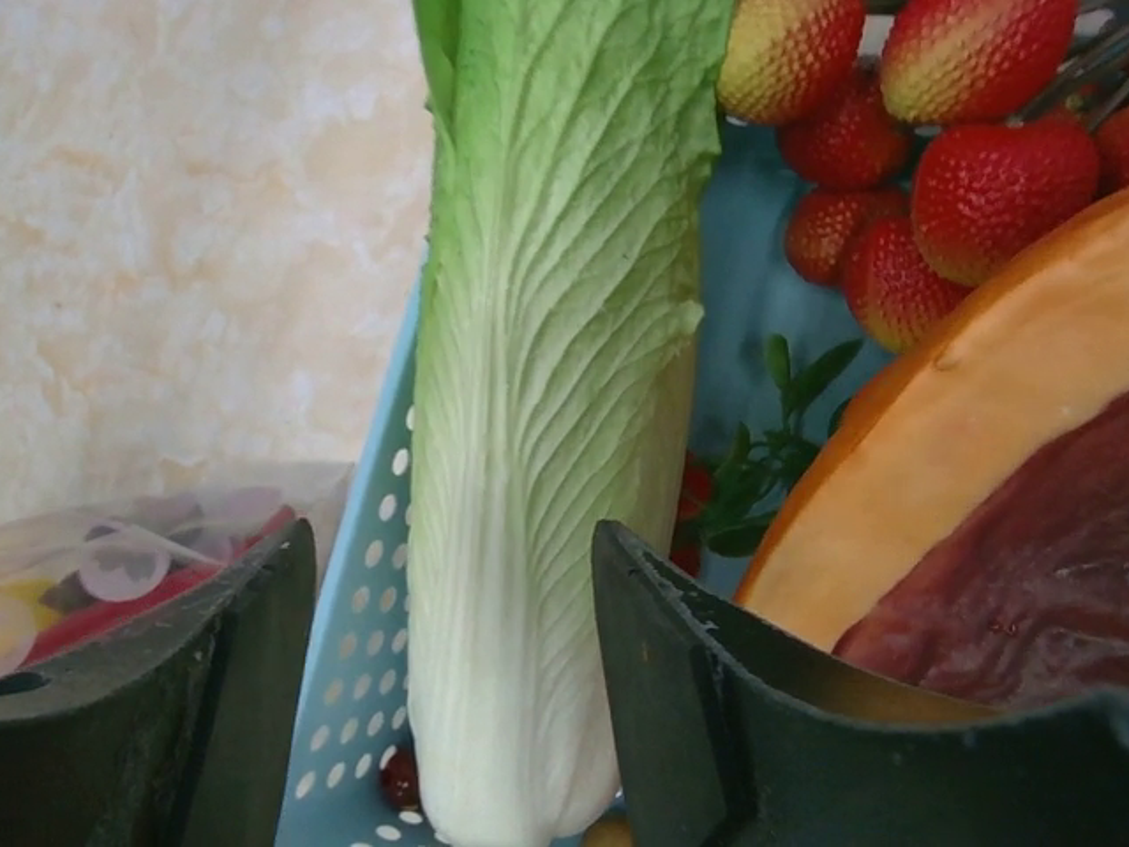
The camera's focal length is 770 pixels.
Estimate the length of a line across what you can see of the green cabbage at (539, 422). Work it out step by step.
True size ≈ 7.2 cm
Edges: (414, 421), (684, 424)
Apparent size = √((684 - 414)² + (424 - 421)²) = 270 px
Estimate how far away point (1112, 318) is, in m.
0.129
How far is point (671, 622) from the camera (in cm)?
9.4
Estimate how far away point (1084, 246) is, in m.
0.128
